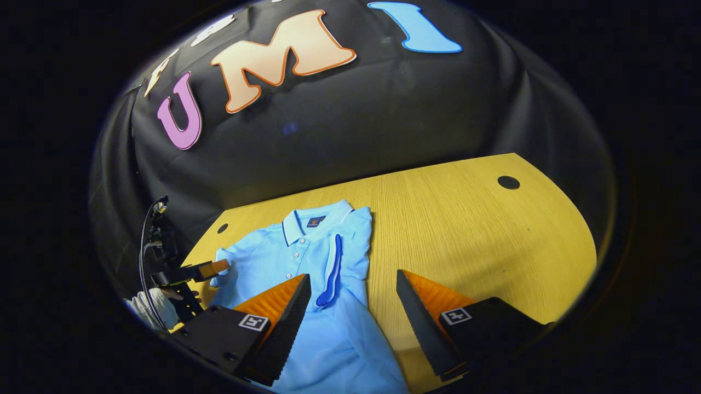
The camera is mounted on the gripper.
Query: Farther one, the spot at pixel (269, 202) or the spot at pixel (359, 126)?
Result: The spot at pixel (269, 202).
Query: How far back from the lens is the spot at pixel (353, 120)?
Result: Roughly 35.6cm.
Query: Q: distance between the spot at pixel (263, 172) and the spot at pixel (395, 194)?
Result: Roughly 36.4cm.
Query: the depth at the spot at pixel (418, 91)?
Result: Roughly 29.7cm.
